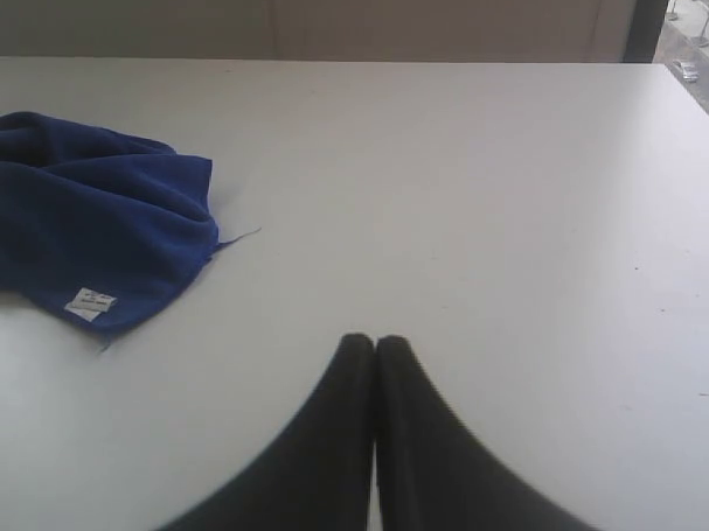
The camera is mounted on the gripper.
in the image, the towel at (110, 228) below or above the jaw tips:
above
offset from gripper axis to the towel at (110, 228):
left: 16.6 cm, down: 6.1 cm
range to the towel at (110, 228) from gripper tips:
30.8 cm
